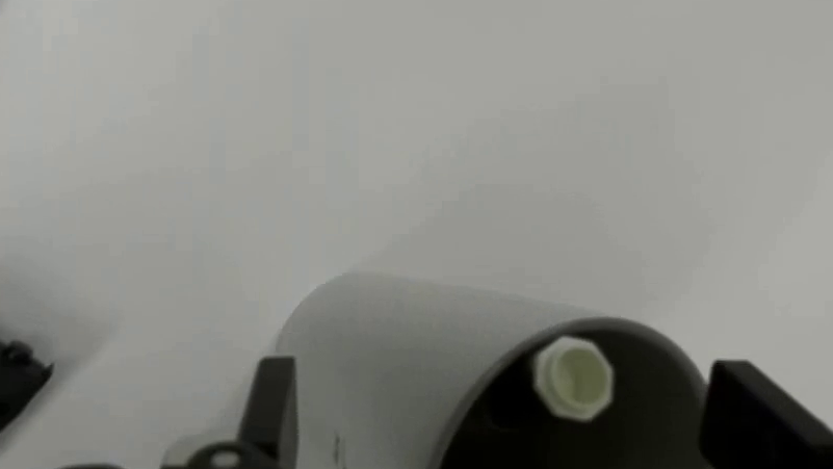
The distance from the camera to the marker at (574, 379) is 15 centimetres.
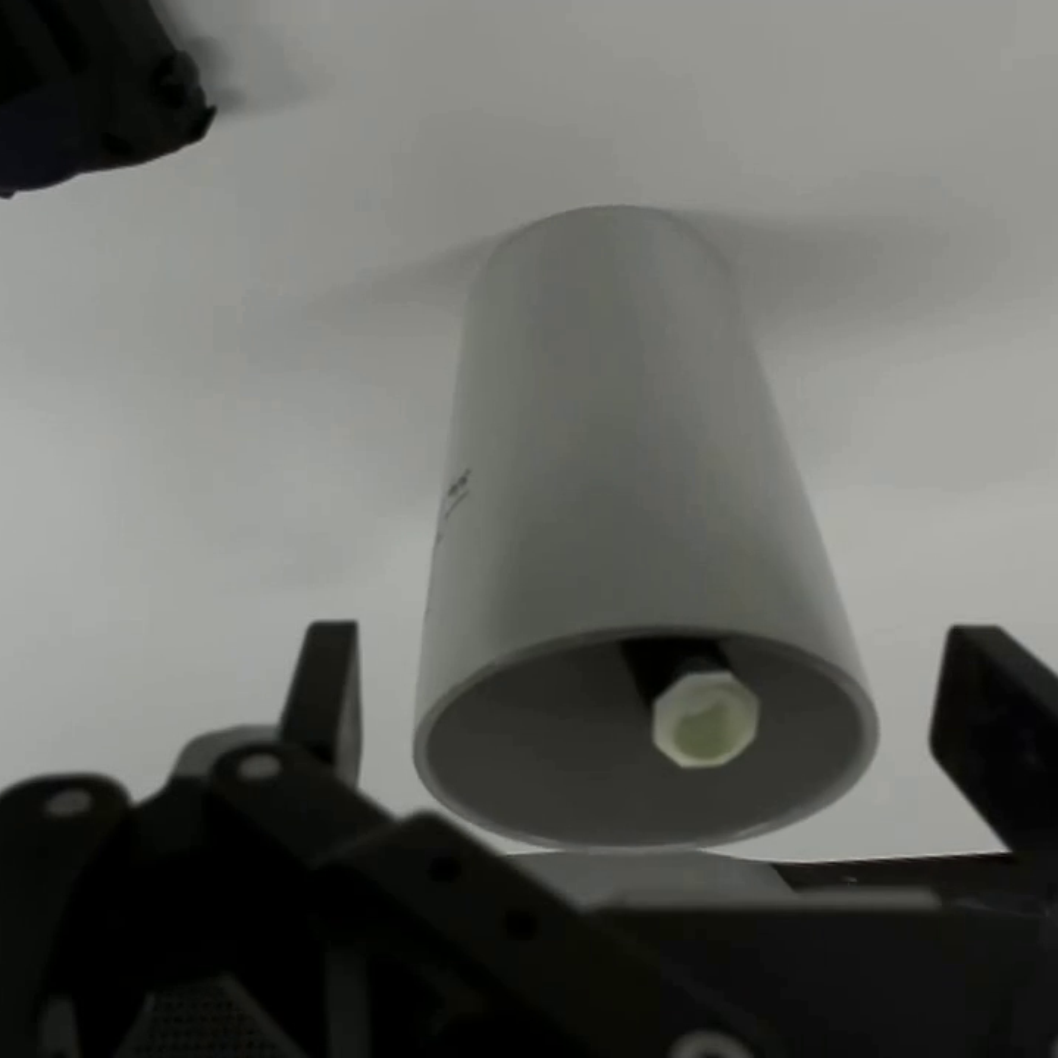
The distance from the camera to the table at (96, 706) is 44 centimetres.
